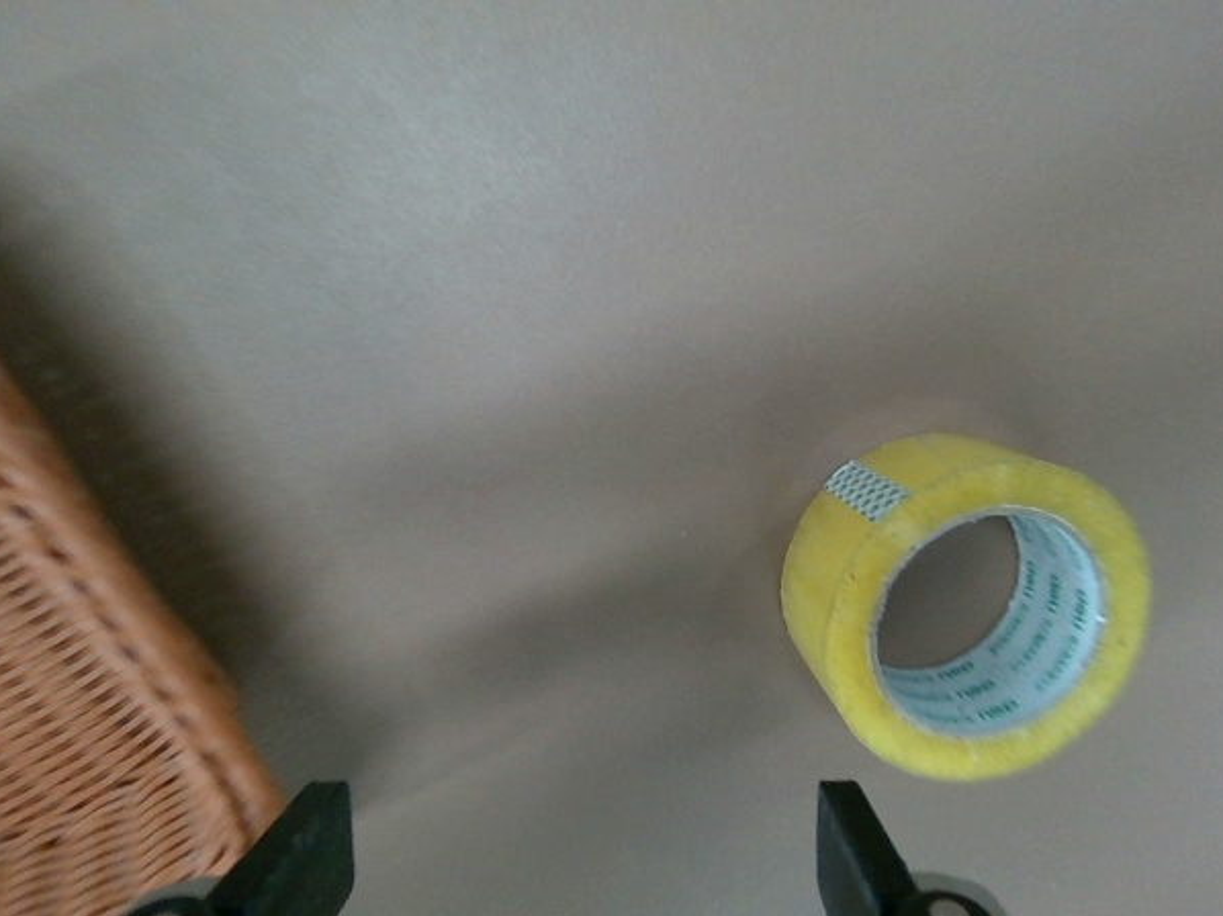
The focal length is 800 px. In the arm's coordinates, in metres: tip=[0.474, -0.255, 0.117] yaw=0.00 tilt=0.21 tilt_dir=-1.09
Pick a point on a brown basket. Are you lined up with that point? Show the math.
Brown basket: at (123, 786)
Where the gripper would land: (572, 587)
Error right in the picture ≈ -0.156 m
Error up in the picture ≈ -0.061 m
Picture right, in the arm's axes = (cos(yaw), sin(yaw)) = (cos(0.00), sin(0.00)) = (1.000, 0.000)
Picture up, in the arm's axes = (-sin(yaw), cos(yaw)) = (0.000, 1.000)
Move = error right · picture right + error up · picture up = -0.156 · (1.000, 0.000) + (-0.061) · (0.000, 1.000) = (-0.156, -0.061) m
Goal = tip + move = (0.474, -0.255) + (-0.156, -0.061) = (0.318, -0.316) m
Length of the move = √((-0.156)² + (-0.061)²) = 0.168 m
Lined up (within 0.02 m)? 0.168 ≥ 0.02, so no
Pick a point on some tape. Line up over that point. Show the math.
Tape: at (978, 716)
Where the gripper would land: (572, 587)
Error right in the picture ≈ 0.138 m
Error up in the picture ≈ -0.046 m
Picture right, in the arm's axes = (cos(yaw), sin(yaw)) = (cos(0.00), sin(0.00)) = (1.000, 0.000)
Picture up, in the arm's axes = (-sin(yaw), cos(yaw)) = (0.000, 1.000)
Move = error right · picture right + error up · picture up = 0.138 · (1.000, 0.000) + (-0.046) · (0.000, 1.000) = (0.138, -0.046) m
Goal = tip + move = (0.474, -0.255) + (0.138, -0.046) = (0.612, -0.301) m
Length of the move = √(0.138² + (-0.046)²) = 0.145 m
Lined up to begin with (within 0.02 m)? 0.145 ≥ 0.02, so no
